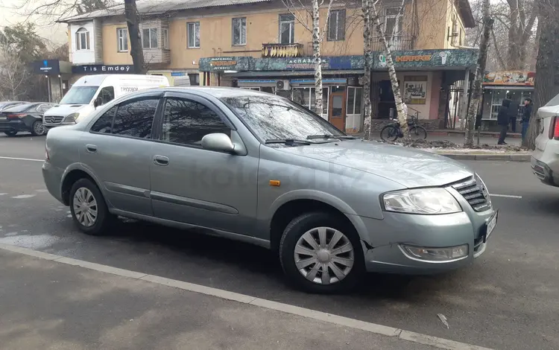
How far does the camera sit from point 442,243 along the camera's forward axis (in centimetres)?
346

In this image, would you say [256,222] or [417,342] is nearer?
[417,342]

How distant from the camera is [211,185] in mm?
4352

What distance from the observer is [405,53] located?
2097cm

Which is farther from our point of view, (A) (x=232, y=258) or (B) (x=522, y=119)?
(B) (x=522, y=119)

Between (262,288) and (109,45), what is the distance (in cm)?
3409

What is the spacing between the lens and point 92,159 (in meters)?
5.28

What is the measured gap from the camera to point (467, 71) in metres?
20.9

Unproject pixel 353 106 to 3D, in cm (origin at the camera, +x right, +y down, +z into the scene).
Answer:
(385, -358, 2416)

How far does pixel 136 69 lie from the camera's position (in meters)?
23.5

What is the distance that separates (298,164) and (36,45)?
5317cm

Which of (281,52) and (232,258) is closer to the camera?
(232,258)

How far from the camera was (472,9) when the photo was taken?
28.7 m

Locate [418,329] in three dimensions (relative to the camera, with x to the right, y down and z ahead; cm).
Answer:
(99, 110, 331)

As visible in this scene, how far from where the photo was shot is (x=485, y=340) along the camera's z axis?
3152 millimetres

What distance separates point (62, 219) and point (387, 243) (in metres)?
4.73

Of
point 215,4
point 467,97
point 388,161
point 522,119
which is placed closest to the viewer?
point 388,161

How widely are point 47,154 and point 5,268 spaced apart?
1867 mm

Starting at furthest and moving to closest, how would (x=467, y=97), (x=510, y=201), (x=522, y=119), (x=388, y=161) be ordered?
(x=467, y=97) > (x=522, y=119) > (x=510, y=201) > (x=388, y=161)

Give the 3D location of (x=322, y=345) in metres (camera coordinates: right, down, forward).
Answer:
(0.28, 1.11, 3.03)

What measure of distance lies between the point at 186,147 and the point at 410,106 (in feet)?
69.3

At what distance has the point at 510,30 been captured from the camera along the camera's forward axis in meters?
28.8

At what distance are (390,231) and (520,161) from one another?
10744 mm
